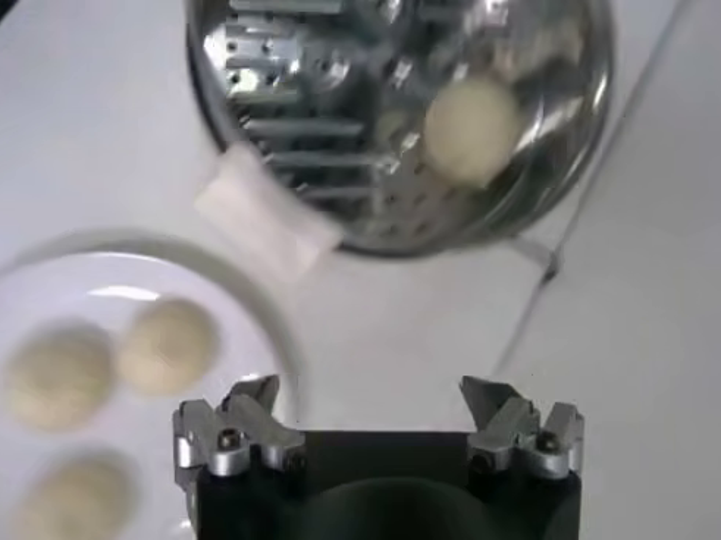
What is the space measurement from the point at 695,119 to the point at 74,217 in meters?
0.772

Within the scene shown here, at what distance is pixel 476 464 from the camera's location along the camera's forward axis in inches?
6.00

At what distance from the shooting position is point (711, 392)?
0.655 meters

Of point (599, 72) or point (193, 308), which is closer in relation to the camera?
point (599, 72)

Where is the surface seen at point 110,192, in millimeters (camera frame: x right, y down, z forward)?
(-229, -70, 439)

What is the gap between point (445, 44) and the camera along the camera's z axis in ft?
1.258

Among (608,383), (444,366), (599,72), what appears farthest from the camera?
(608,383)

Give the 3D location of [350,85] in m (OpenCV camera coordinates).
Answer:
(-0.008, -0.136, 0.362)

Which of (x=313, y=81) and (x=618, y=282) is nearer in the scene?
(x=313, y=81)

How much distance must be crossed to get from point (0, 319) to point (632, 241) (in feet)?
2.262

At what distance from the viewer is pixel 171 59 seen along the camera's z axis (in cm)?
46.4

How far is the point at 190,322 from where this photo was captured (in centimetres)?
43.9

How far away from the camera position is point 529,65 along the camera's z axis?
1.248ft

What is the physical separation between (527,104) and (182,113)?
1.026ft

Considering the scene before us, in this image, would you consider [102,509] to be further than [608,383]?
No

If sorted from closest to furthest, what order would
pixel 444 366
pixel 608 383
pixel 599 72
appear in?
pixel 599 72
pixel 444 366
pixel 608 383

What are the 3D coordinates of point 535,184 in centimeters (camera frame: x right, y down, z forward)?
(11.9, -5.8, 33.5)

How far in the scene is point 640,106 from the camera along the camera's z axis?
2.110 ft

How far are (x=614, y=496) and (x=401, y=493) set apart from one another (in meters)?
0.589

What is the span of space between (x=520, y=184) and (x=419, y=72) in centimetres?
12.1

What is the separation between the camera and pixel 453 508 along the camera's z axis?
5.06 inches

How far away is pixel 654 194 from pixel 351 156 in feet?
1.587

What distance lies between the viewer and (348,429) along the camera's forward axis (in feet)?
1.640
